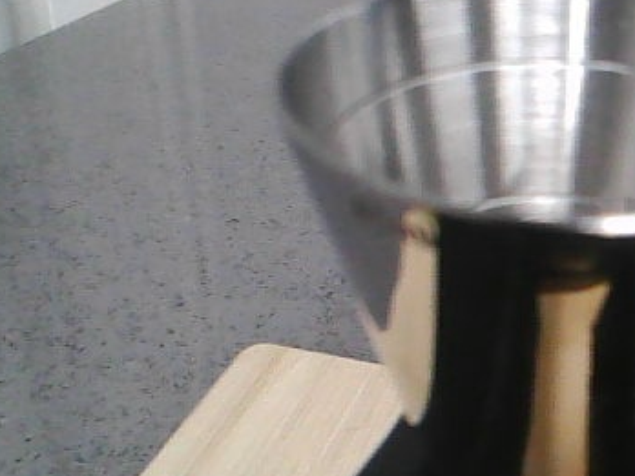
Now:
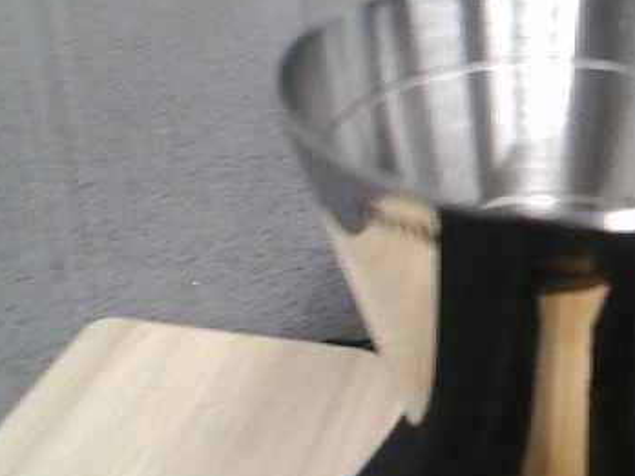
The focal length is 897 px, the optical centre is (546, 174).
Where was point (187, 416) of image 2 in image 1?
[337, 437]
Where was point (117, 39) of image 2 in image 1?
[252, 86]
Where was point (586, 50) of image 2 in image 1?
moved
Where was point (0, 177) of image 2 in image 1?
[155, 211]
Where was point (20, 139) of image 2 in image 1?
[171, 176]
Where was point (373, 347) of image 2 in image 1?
hidden
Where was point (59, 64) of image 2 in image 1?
[202, 108]
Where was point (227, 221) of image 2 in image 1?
hidden
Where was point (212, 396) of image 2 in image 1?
[358, 420]
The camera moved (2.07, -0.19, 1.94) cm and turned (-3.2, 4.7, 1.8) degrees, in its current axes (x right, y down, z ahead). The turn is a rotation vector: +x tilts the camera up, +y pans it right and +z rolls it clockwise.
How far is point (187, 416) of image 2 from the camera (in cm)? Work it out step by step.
Same point in image 1: (337, 437)
Lens distortion: small
With the camera's turn undone = (337, 437) rotated by (3.2, -4.7, -1.8) degrees = (269, 396)
Shift in x = 269 - 187 = 82 px
Pixels from centre = 269 - 546 = -277 px
Depth = (focal length · move right - pixels from centre · move ahead) / shift = (897 · 2.07 - (-277) · 1.94) / 82 = (1856.79 - (-537.38)) / 82 = 2394.17 / 82 = 29.2 cm
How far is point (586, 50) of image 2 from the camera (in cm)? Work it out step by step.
Same point in image 1: it moved, so can't triangulate
Estimated depth ≈ 10.0 cm
